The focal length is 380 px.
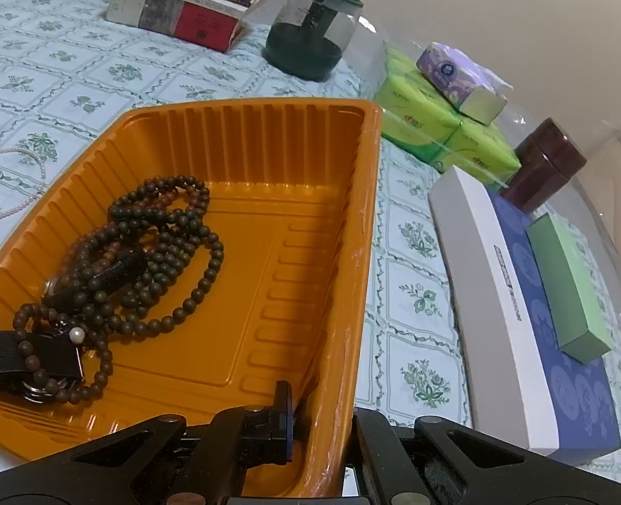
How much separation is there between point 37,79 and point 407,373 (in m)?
0.488

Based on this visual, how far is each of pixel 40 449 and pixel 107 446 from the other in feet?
0.225

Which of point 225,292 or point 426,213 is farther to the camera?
point 426,213

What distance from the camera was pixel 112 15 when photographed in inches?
18.08

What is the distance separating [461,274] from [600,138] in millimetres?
1513

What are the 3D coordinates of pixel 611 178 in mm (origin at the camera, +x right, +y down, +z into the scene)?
(1216, -344, 1183)

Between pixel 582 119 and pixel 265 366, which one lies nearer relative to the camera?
pixel 265 366

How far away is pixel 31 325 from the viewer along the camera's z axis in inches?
6.74

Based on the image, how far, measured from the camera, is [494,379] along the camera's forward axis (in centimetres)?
29.6

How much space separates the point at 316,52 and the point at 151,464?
590 millimetres

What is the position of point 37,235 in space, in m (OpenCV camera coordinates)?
(-0.166, -0.016, 0.191)

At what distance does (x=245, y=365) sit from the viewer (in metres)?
0.180

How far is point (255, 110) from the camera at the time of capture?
26.4 cm

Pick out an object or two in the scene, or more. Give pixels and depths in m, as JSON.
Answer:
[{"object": "tray", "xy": [352, 274], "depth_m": 0.132}]

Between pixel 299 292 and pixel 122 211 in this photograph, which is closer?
pixel 299 292

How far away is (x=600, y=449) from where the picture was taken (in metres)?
0.296

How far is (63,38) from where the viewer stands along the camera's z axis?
38.5 centimetres

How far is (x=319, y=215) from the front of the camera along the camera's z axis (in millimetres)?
259
